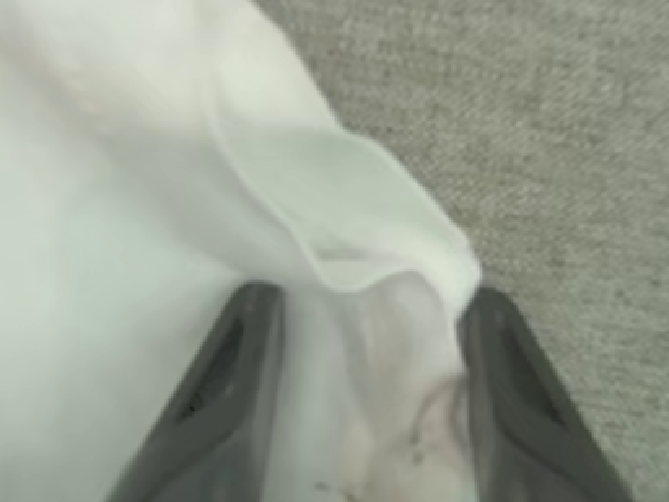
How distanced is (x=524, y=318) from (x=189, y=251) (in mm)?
42

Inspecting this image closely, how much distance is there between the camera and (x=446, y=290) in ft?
0.311

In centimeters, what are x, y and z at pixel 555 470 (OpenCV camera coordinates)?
(2.1, 2.0, 7.5)

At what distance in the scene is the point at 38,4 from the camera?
87 mm

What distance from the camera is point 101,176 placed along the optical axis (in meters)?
0.095

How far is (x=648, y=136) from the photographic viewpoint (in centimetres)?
9.6

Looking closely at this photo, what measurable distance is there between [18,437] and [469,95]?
0.069 meters

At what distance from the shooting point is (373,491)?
102 mm

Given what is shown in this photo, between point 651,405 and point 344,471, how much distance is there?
0.039 m

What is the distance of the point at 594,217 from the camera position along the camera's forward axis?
0.096 metres

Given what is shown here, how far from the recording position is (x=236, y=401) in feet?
0.271

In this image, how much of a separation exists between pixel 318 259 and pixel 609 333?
37mm

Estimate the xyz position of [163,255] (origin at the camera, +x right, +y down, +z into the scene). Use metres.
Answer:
(-0.021, 0.001, 0.097)

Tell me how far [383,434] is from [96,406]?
0.116ft

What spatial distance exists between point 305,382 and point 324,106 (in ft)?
0.111

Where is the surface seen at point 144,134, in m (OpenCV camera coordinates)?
(-0.022, -0.013, 0.092)

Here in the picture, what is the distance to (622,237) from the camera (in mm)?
97

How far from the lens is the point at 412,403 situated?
0.098 meters
